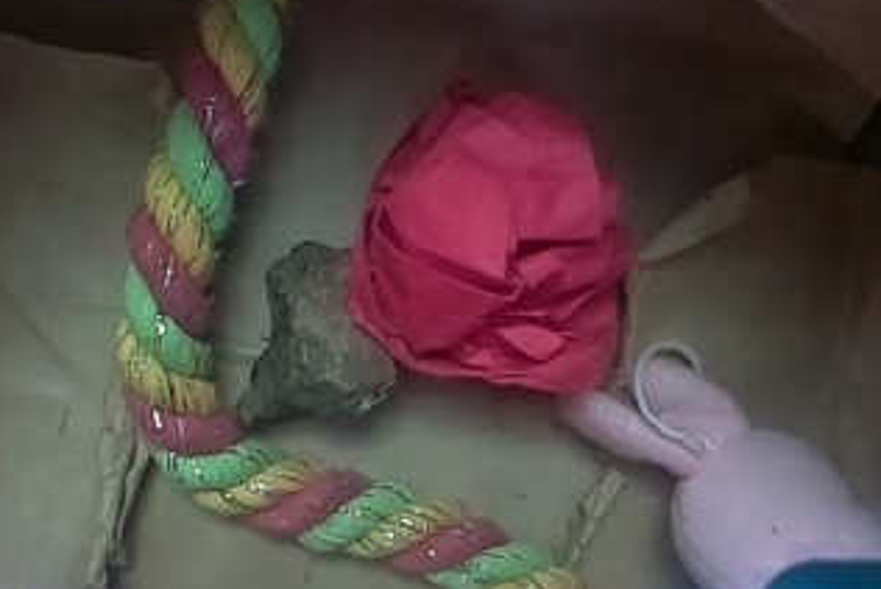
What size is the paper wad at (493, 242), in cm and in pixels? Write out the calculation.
Actual span ≈ 5.1 cm
Endpoints: (474, 380), (514, 93)
Apparent span = √((514 − 474)² + (380 − 93)²) = 290 px
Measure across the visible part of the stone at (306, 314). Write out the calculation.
Actual span ≈ 3.4 cm
Endpoints: (299, 244), (318, 416)
Apparent span = √((318 − 299)² + (416 − 244)²) = 173 px
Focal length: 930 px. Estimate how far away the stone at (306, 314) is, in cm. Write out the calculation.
Depth = focal length × actual span / apparent span = 930 × 3.4 / 173 = 18.3 cm
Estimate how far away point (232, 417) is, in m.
0.188
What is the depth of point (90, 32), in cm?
18.5
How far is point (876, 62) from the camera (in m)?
0.130
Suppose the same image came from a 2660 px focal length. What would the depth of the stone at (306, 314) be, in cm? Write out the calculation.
Depth = focal length × actual span / apparent span = 2660 × 3.4 / 173 = 52.3 cm
